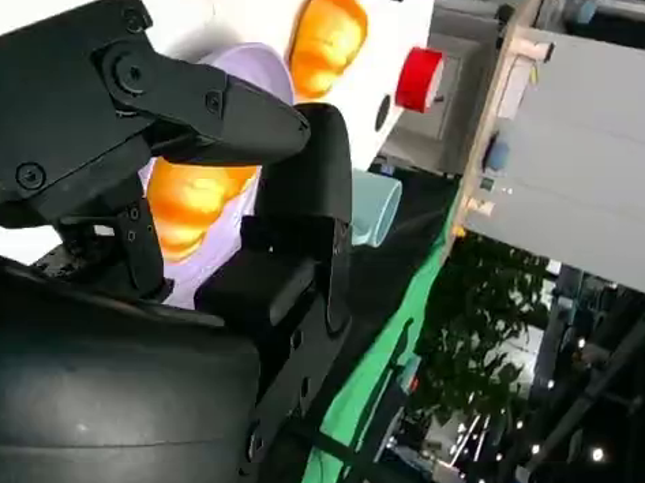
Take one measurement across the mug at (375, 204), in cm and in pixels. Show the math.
Physical size ≈ 7.7 cm
Endpoints: (373, 247), (378, 175)
Size in the image = √((378 - 373)² + (247 - 175)²) = 72 px
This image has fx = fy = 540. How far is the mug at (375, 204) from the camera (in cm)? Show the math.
Depth = focal length · physical size / size in the image = 540 · 7.7 / 72 = 57.8 cm
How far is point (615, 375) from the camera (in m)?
4.038
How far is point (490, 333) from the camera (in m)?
3.978
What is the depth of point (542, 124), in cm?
219.1
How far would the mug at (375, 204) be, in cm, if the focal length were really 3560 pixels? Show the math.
Depth = focal length · physical size / size in the image = 3560 · 7.7 / 72 = 380.7 cm
